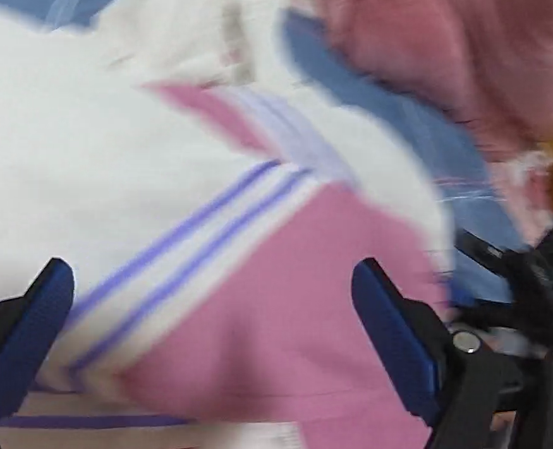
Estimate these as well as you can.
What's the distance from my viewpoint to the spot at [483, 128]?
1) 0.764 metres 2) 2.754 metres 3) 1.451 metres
1)
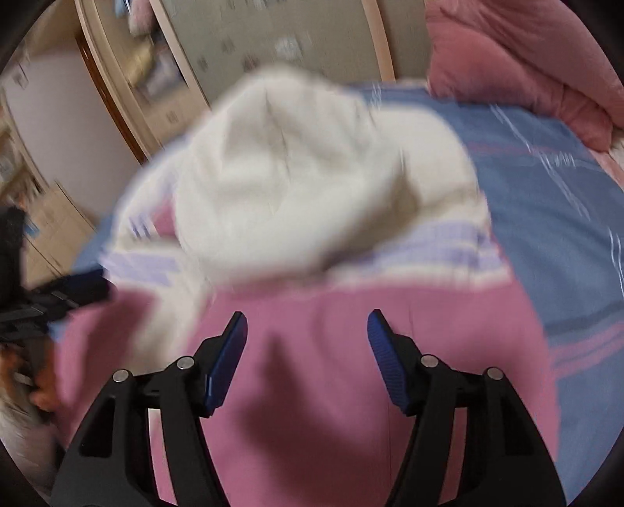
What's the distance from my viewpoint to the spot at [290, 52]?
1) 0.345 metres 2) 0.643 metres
2)
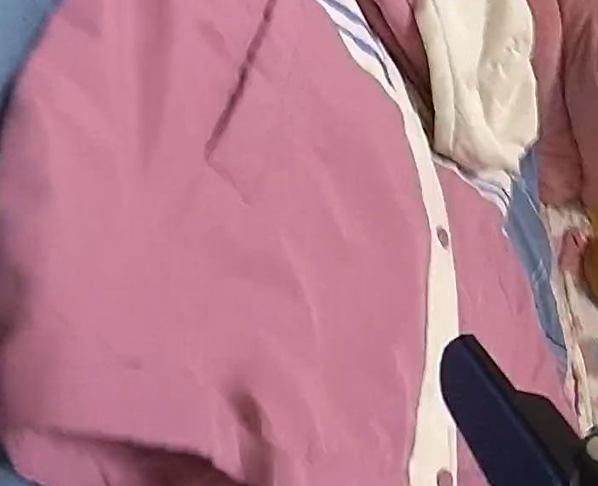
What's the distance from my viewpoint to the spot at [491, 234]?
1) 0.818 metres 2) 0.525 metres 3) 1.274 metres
2)
